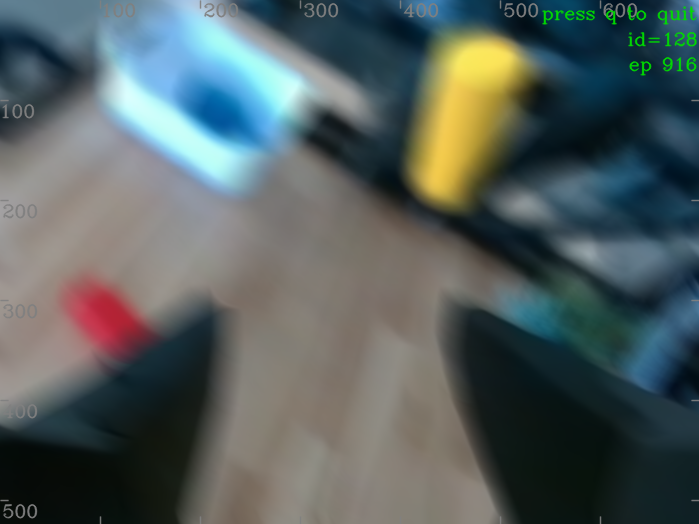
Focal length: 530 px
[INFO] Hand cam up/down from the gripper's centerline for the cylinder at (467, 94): Up.
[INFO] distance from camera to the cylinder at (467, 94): 184 mm.
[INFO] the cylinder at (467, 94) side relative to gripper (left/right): Right.
